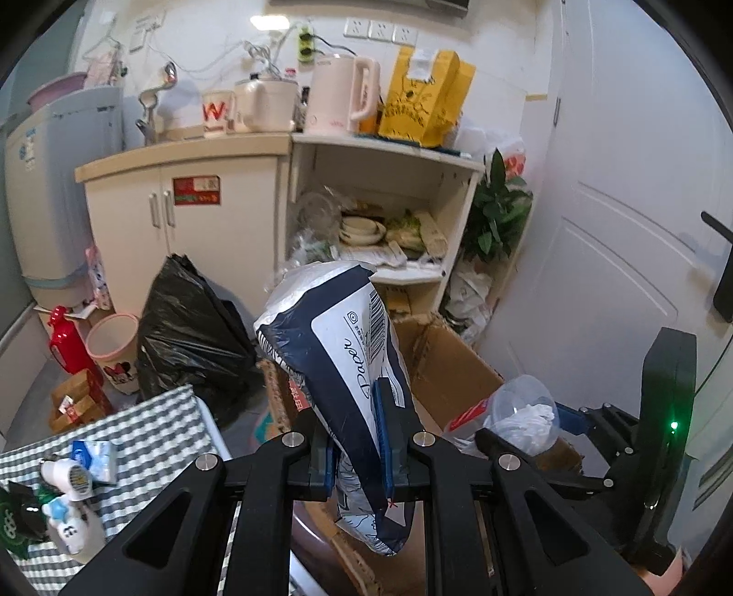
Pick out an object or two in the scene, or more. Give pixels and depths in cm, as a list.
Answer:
- navy-and-white tissue pack (339, 349): 8.5 cm
- cardboard box (453, 367): 34.6 cm

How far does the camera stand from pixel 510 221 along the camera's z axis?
0.749 metres

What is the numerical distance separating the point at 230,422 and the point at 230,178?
0.719 metres

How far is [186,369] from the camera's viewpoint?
2.208 feet

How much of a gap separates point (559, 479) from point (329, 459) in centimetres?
12.6

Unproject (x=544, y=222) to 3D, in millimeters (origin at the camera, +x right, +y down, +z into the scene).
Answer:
(638, -313, 763)

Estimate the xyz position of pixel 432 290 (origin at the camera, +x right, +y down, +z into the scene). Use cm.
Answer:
(25.7, -8.1, 92.4)

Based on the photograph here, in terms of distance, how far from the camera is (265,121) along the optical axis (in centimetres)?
53.5

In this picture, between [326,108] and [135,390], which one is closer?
[326,108]

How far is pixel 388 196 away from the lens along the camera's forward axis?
3.289ft

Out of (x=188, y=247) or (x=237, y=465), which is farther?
(x=188, y=247)

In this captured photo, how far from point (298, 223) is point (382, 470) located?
75.6 cm

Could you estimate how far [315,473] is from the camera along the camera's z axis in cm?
6.6

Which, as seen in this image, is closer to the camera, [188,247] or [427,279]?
[188,247]

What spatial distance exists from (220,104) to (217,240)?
0.370 meters

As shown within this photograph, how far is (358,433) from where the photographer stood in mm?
80

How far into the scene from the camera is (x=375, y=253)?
851 millimetres

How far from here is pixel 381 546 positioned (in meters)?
0.084
